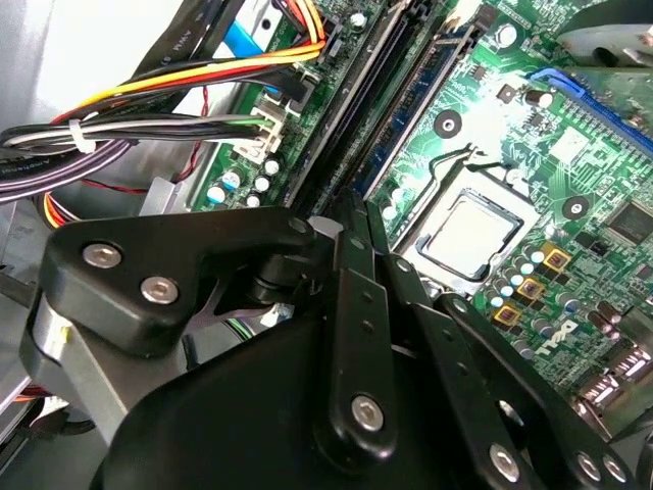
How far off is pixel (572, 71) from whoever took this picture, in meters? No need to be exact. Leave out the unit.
0.14

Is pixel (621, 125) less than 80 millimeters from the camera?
Nope

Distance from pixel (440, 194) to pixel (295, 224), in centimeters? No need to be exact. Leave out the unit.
9

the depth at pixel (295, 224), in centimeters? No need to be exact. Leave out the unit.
12

